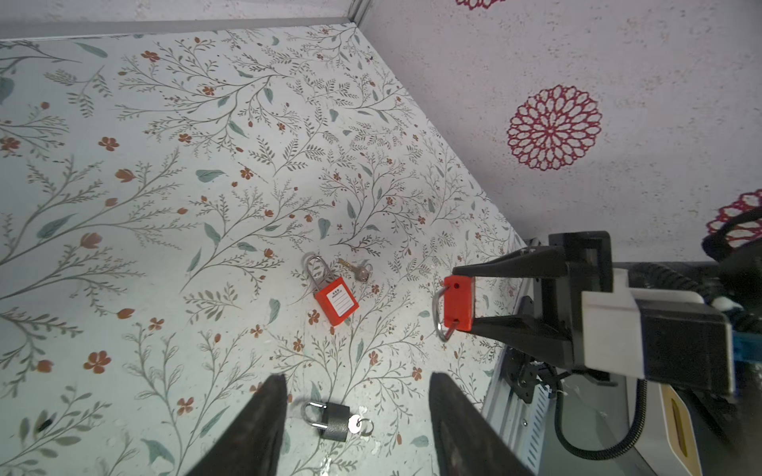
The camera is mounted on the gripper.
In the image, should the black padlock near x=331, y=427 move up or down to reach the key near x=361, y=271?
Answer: Up
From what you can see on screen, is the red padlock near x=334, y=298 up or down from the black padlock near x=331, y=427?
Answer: Up
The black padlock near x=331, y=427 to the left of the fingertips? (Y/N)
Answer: Y
